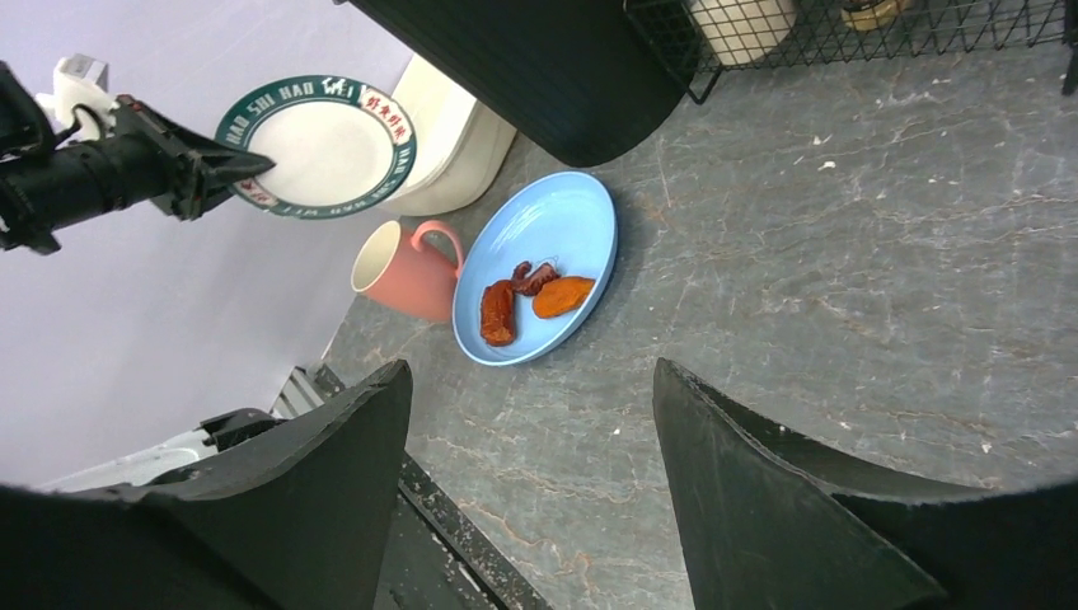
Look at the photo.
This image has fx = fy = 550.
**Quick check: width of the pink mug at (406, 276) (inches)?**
about 4.3 in

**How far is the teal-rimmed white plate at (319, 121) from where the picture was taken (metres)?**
about 0.593 m

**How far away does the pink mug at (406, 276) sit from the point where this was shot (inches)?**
about 21.4 in

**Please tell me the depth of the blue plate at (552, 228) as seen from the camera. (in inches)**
about 21.2 in

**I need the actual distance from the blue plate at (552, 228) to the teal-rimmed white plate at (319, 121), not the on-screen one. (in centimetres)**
about 28.5 cm

